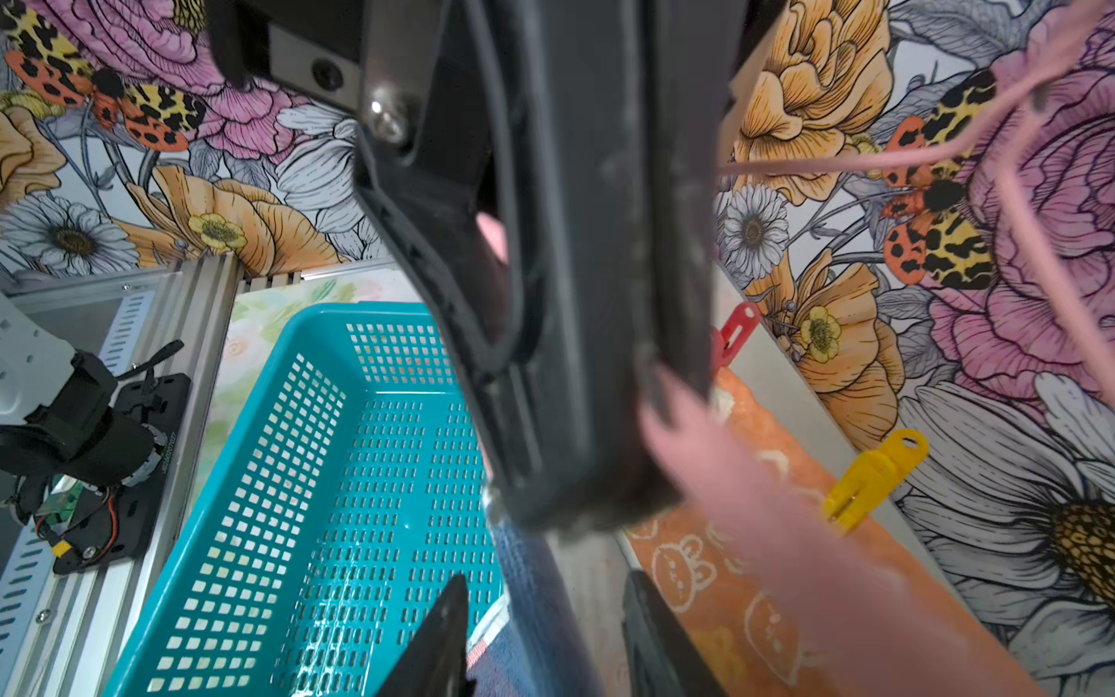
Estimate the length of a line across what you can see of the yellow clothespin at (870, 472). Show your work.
Actual size ≈ 1.9 cm
Opposite edges: (856, 458), (891, 492)
Apparent size = √((891 − 856)² + (492 − 458)²) = 49 px
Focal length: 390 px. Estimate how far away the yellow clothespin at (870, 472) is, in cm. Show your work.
Distance from the camera = focal length × actual size ÷ apparent size = 390 × 1.9 ÷ 49 = 15.1 cm
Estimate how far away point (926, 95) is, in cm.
32.5
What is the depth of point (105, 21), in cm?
38.3
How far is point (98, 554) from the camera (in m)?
0.35
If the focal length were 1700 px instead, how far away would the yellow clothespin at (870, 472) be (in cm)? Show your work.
Distance from the camera = focal length × actual size ÷ apparent size = 1700 × 1.9 ÷ 49 = 65.9 cm
